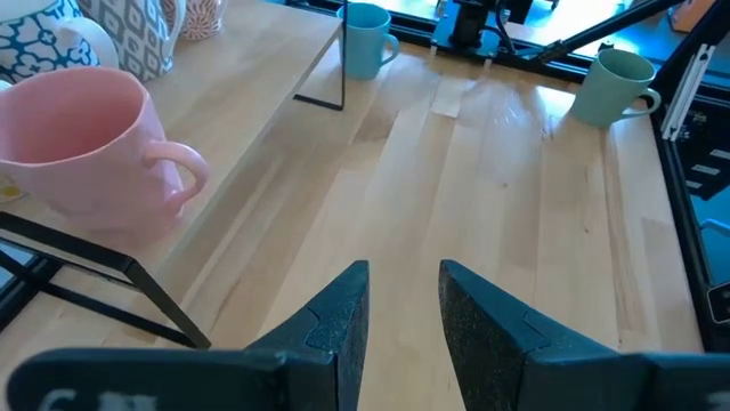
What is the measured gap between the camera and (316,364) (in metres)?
0.046

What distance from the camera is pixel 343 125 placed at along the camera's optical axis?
586mm

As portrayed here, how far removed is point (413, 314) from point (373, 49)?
42.9 cm

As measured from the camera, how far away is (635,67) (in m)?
0.581

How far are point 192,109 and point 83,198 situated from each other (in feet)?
0.597

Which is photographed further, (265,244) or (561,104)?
(561,104)

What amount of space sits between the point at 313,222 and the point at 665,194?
20.65 inches

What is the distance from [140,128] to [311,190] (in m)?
0.300

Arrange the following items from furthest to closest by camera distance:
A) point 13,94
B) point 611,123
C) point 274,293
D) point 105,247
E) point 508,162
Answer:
point 611,123
point 508,162
point 274,293
point 105,247
point 13,94

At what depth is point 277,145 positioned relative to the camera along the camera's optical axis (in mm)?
549

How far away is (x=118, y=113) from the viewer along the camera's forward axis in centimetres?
24.4

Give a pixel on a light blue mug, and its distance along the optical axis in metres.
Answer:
[365,38], 0.586 metres

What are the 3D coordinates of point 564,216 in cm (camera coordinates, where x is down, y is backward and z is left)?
(0.9, -50.8, -27.1)

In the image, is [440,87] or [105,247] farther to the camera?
[440,87]

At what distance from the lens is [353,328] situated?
0.070 meters

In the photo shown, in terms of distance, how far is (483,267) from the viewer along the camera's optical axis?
0.452 metres

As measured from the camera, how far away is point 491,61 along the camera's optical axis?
0.711 meters

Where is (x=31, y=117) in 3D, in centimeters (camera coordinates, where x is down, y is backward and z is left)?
(-5.6, -22.1, 20.4)
